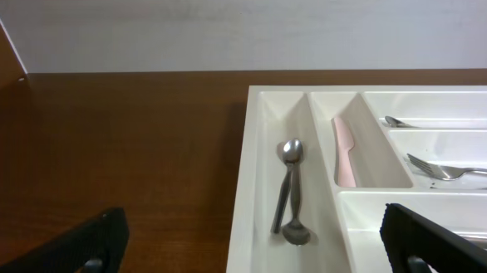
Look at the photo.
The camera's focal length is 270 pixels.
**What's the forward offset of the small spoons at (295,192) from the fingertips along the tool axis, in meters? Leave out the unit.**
0.177

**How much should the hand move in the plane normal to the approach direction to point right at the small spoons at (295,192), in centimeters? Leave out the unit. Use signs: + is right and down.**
4.5, 13.7

